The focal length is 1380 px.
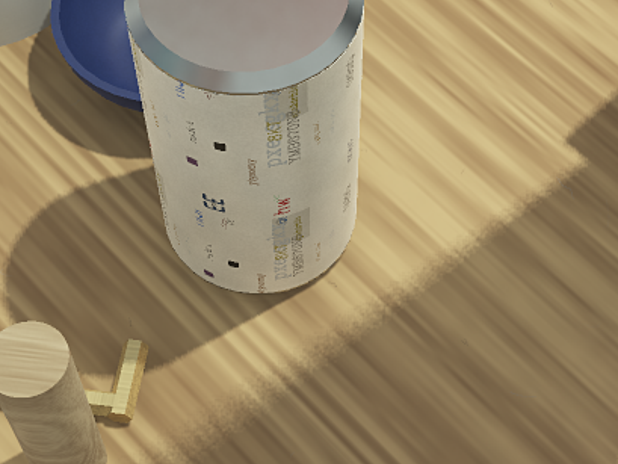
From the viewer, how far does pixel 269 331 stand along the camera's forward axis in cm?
46.2

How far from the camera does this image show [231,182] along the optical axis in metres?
0.405

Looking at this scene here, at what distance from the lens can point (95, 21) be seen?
51.6 cm

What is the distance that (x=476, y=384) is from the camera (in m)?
0.452

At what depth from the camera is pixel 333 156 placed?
1.351 ft

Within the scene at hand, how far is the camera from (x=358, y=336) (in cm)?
46.1

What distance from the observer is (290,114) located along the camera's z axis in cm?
37.9

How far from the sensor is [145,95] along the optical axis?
1.301 feet

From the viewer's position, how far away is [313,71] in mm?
369
